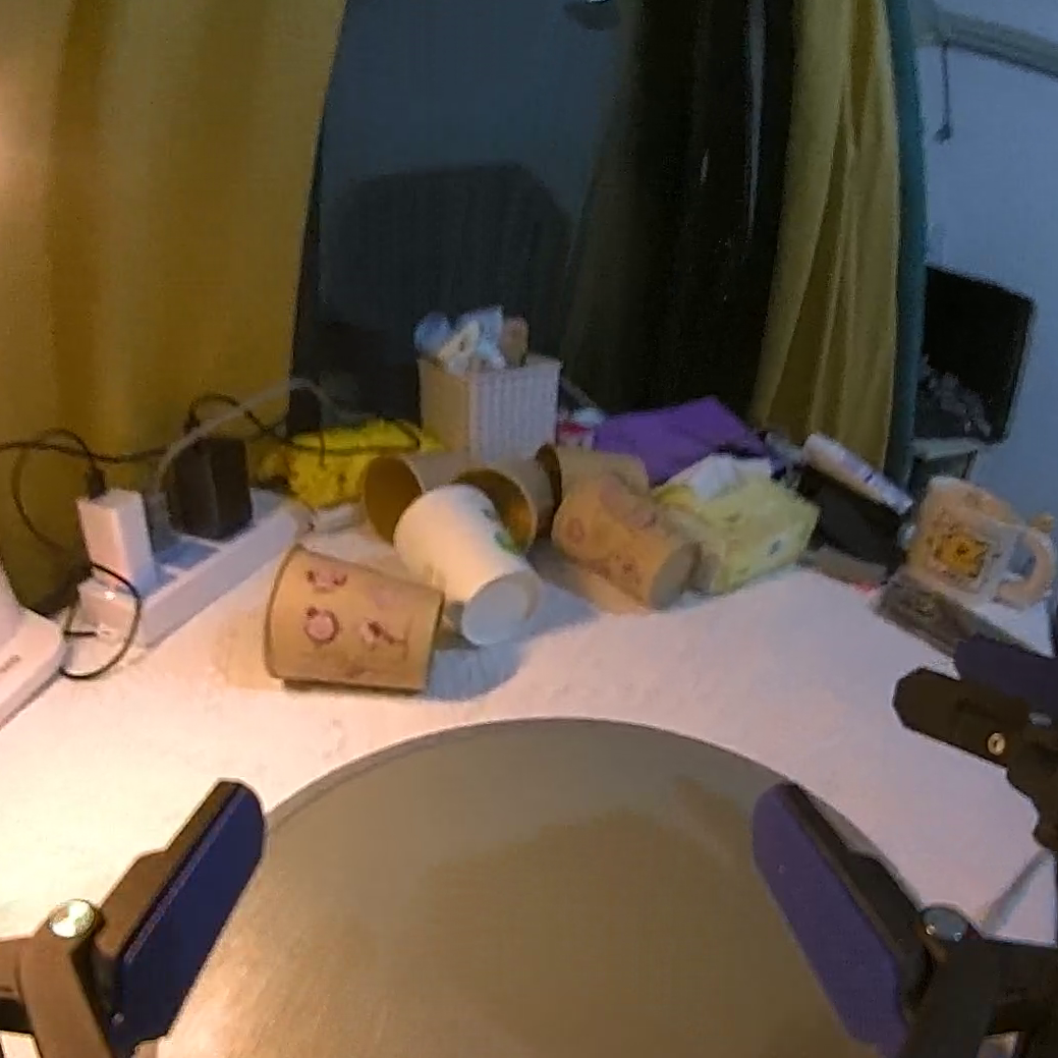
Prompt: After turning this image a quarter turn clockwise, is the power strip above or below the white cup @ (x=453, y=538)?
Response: Above.

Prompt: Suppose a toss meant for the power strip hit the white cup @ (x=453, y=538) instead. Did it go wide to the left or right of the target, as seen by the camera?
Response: Right.

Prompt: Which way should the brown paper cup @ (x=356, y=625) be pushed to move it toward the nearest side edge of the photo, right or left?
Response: Left.

